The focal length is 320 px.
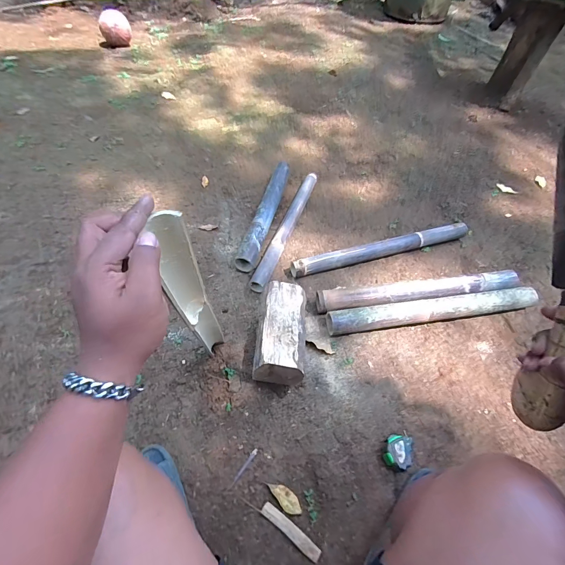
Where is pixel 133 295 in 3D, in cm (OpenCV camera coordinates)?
(-11.4, 1.0, 24.5)

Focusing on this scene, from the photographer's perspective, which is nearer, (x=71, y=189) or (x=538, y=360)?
(x=538, y=360)

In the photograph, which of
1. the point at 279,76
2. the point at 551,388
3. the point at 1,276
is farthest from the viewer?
the point at 279,76

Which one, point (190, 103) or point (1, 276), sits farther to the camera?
point (190, 103)

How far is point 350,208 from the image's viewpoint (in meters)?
1.361

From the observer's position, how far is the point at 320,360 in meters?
0.942

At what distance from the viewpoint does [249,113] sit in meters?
1.762

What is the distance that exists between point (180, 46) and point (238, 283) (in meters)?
2.082

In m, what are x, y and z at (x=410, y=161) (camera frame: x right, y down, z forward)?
(0.623, -0.589, 1.562)

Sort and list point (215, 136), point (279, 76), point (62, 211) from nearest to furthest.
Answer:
point (62, 211) → point (215, 136) → point (279, 76)

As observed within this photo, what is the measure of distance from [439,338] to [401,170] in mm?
868

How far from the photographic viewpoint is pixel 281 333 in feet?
2.733

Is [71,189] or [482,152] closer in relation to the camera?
[71,189]

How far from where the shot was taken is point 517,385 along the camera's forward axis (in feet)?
1.288

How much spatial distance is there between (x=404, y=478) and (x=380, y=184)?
1163mm

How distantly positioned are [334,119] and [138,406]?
5.446 feet

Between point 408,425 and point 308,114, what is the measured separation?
1630 millimetres

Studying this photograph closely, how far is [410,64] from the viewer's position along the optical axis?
2231 mm

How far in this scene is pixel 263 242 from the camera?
3.786ft

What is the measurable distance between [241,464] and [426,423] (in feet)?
1.620

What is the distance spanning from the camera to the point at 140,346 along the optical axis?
10.05 inches

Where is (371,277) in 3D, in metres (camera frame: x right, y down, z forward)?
(0.317, -0.018, 1.152)

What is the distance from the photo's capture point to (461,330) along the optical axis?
1053 mm
